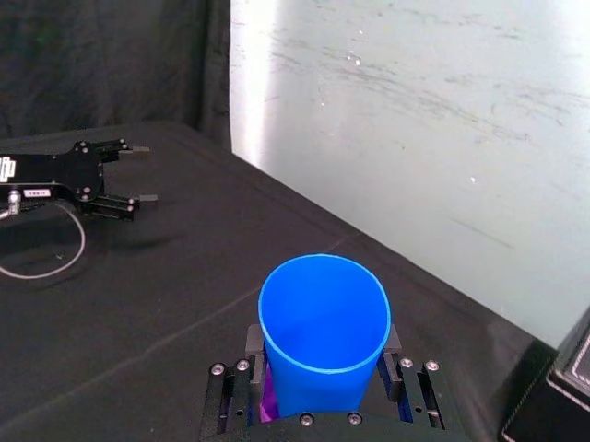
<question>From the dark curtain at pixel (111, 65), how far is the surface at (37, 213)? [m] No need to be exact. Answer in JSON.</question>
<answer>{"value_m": 0.40}</answer>
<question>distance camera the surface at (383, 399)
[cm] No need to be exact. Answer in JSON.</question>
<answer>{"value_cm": 32}</answer>
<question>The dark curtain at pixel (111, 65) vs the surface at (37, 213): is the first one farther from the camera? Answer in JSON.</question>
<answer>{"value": true}</answer>
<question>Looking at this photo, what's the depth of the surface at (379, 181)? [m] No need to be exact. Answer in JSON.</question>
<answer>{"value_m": 0.82}</answer>
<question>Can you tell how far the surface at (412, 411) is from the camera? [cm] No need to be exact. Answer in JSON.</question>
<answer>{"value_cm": 14}</answer>
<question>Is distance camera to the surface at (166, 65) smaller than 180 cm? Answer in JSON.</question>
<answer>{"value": true}</answer>
